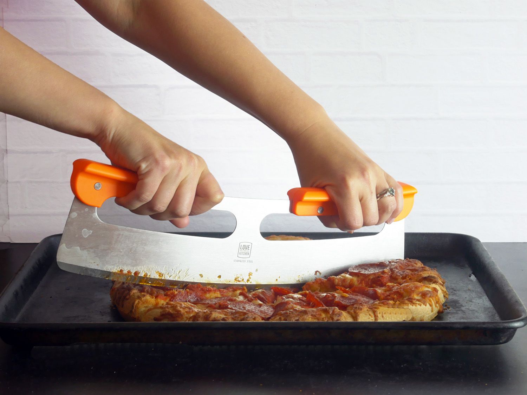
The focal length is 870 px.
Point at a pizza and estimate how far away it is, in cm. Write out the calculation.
Location: (297, 304)
Opposite edges: (115, 304), (444, 290)
Size in pixels = sqrt((444 - 115)^2 + (304 - 290)^2) = 329 px
Actual size ≈ 32.6 cm
Distance = focal length * actual size / size in pixels = 870 * 32.6 / 329 = 86.2 cm
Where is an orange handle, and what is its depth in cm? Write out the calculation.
Location: (328, 207)
Opposite edges: (289, 202), (412, 200)
Size in pixels = sqrt((412 - 289)^2 + (202 - 200)^2) = 123 px
Actual size ≈ 11.9 cm
Distance = focal length * actual size / size in pixels = 870 * 11.9 / 123 = 84.2 cm
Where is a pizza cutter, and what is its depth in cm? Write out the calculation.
Location: (207, 251)
Opposite edges: (65, 232), (402, 248)
Size in pixels = sqrt((402 - 65)^2 + (248 - 232)^2) = 337 px
Actual size ≈ 34.7 cm
Distance = focal length * actual size / size in pixels = 870 * 34.7 / 337 = 89.6 cm
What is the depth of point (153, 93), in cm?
119.0
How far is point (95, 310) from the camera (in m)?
0.892
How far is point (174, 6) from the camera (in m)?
0.841
